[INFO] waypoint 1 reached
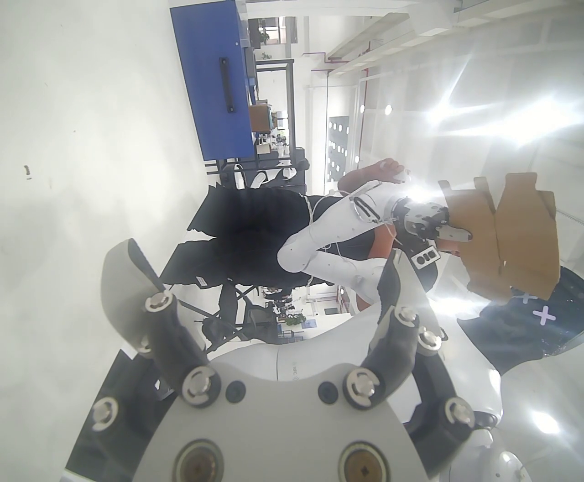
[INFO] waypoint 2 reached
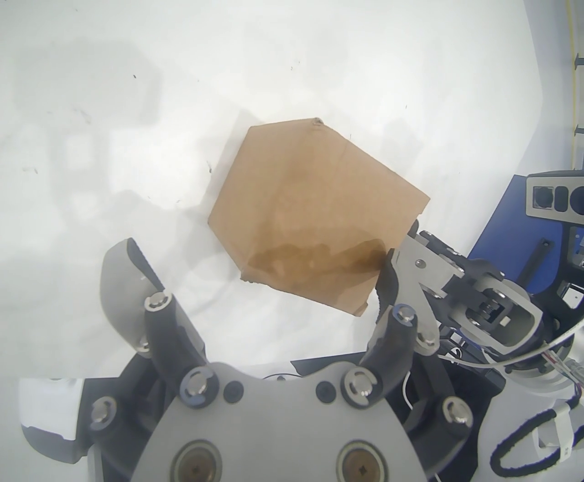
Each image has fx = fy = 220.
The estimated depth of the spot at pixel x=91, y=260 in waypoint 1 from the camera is 22.6 cm.
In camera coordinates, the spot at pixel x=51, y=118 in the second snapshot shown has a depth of 10.4 cm.
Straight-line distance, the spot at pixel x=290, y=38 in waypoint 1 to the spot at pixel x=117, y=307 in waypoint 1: 838.9 cm.
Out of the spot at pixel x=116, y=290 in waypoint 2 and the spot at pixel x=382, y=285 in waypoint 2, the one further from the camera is the spot at pixel x=382, y=285 in waypoint 2.
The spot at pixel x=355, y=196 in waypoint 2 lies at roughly 10.9 cm from the camera.
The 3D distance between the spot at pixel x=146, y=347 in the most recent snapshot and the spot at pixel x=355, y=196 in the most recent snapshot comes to 10.7 cm.
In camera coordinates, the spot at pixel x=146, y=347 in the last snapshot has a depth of 7.2 cm.
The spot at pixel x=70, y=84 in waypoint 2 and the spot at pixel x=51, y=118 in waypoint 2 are 2.0 cm apart.
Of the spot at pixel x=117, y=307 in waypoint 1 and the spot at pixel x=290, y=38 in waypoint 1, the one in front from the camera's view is the spot at pixel x=117, y=307 in waypoint 1.
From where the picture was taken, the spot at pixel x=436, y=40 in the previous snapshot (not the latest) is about 485.2 cm away.
